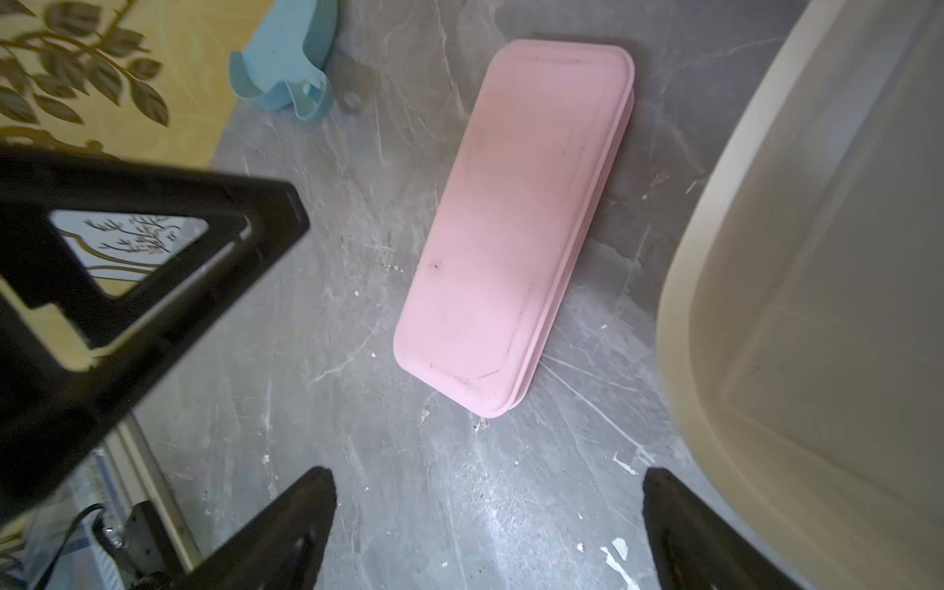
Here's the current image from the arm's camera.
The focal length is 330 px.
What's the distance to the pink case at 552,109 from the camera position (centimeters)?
19.2 cm
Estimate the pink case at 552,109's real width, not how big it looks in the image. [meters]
0.091 m
